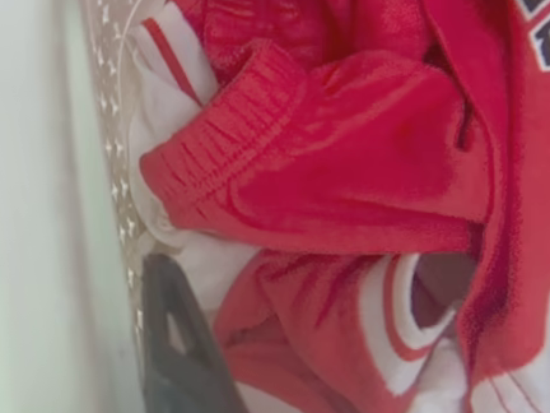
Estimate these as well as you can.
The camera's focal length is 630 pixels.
- depth at the spot at (423,242): 164 mm
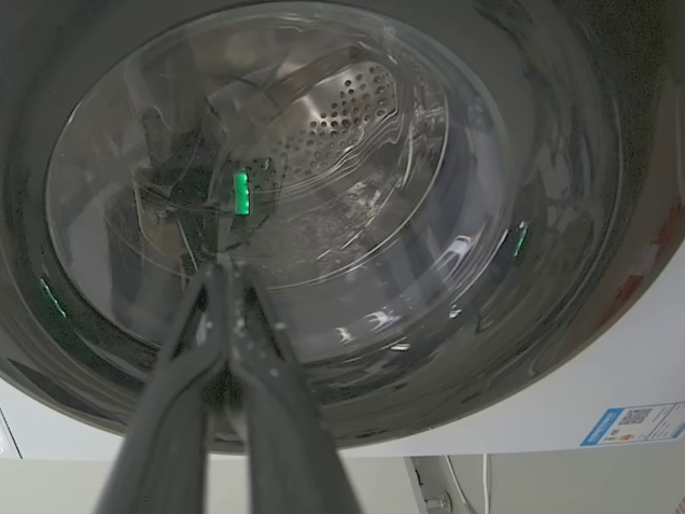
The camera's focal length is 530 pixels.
- depth at the spot at (632,366): 534 mm
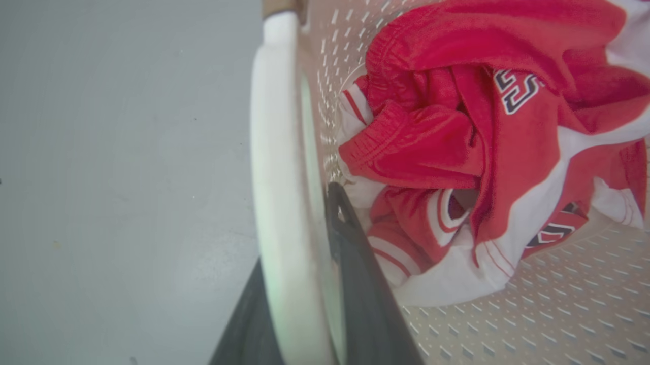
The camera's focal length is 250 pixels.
- depth at the spot at (403,67): 147 mm
